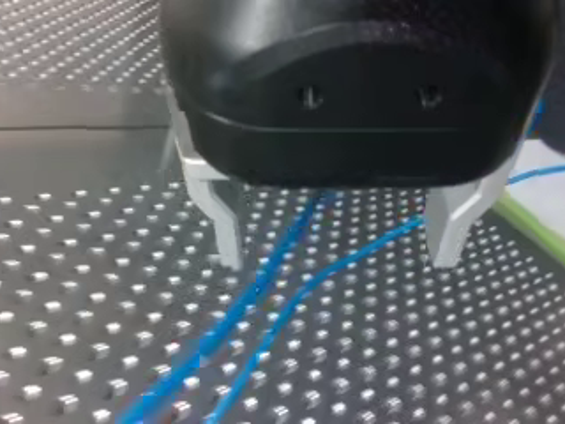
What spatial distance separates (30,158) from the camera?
325 mm

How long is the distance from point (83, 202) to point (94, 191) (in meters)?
0.013

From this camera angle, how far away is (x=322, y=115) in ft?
0.264

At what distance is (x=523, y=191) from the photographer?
560mm

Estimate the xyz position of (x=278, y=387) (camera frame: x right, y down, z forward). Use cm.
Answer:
(-0.2, 8.3, 25.2)

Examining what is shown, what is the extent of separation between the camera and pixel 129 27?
541mm

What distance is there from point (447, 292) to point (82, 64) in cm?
33.5

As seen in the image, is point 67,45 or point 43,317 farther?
point 67,45

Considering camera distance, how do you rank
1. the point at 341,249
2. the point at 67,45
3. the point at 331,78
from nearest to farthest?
the point at 331,78 → the point at 341,249 → the point at 67,45

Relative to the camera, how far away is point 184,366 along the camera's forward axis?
24.3 centimetres

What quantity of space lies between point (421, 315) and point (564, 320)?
0.132 m

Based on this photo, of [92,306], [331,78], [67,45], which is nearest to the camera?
[331,78]

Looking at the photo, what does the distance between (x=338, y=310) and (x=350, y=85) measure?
24.7 centimetres

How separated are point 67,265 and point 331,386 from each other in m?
0.143

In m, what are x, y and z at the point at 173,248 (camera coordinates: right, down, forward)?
(-0.061, 0.020, 0.304)

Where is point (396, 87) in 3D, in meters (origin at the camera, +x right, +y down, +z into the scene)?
(0.016, -0.018, 0.076)

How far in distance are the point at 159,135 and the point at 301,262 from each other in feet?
0.487

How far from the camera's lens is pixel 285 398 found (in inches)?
9.78

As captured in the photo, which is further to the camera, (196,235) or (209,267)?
(196,235)

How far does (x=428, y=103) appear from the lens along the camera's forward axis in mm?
79

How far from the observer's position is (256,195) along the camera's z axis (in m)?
0.376

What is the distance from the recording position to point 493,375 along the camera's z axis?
1.024 ft

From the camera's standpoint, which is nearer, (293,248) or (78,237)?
(78,237)
